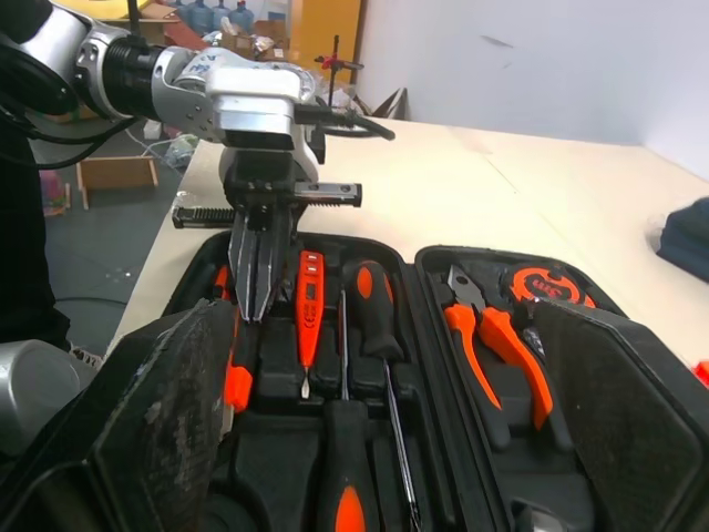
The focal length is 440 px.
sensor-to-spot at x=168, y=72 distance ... 11.7 inches
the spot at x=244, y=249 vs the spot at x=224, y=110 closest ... the spot at x=224, y=110
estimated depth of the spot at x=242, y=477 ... 7.0 inches
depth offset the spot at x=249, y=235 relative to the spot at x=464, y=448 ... 2.2 inches
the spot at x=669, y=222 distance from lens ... 18.1 inches
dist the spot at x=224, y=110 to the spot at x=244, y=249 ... 3.0 inches
